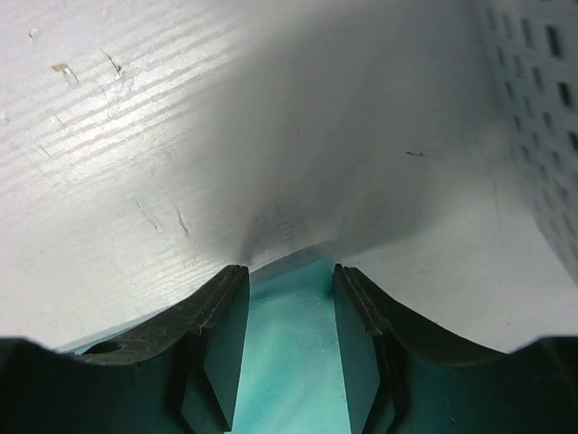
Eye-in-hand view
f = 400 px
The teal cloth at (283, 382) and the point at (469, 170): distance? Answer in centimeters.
approximately 12.4 cm
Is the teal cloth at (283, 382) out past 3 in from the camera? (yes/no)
yes
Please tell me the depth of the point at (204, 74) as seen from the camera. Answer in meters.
approximately 0.127 m
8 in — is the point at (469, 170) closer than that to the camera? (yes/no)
yes
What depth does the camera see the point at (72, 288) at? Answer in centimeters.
approximately 15.7 cm
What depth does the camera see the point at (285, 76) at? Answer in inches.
approximately 5.1 in
